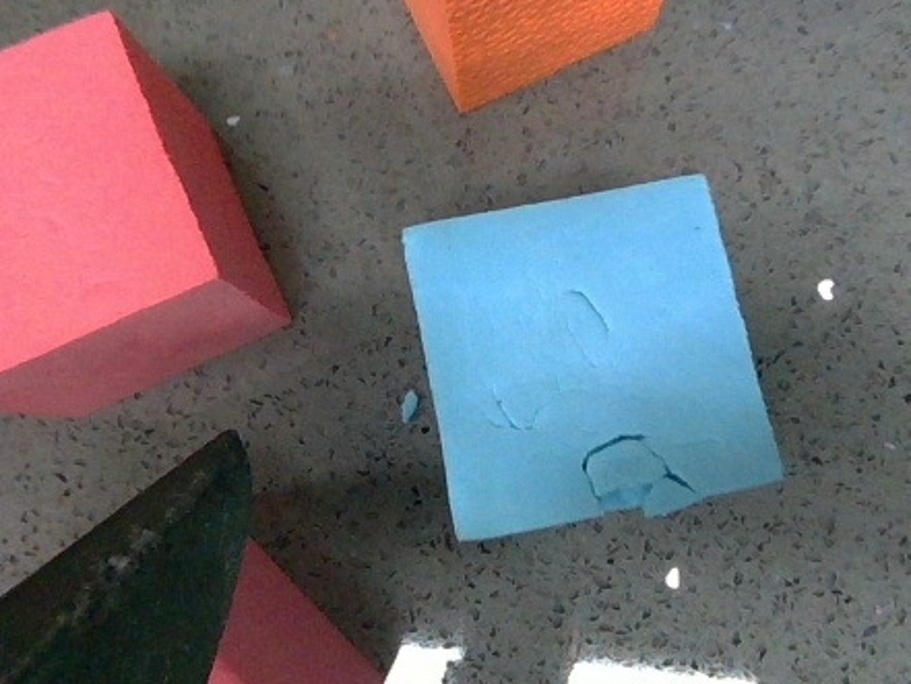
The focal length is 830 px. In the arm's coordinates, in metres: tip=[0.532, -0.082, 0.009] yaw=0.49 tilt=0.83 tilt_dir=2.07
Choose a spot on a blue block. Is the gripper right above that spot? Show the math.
Blue block: pixel (598, 387)
Going straight down, the gripper lands at: (559, 512)
Offset right in the picture ≈ 0.006 m
Offset up in the picture ≈ 0.020 m
Picture right, in the arm's axes = (cos(yaw), sin(yaw)) = (cos(0.49), sin(0.49)) = (0.882, 0.471)
Picture up, in the arm's axes = (-sin(yaw), cos(yaw)) = (-0.471, 0.882)
Move = offset right * picture right + offset up * picture up = 0.006 * (0.882, 0.471) + 0.020 * (-0.471, 0.882) = (-0.004, 0.020) m
New position = tip + move = (0.532, -0.082) + (-0.004, 0.020) = (0.528, -0.062) m
Length of the move = sqrt((-0.004)^2 + 0.020^2) = 0.02040 m
Lined up (within 0.02 m)? 0.02040 >= 0.02, so no
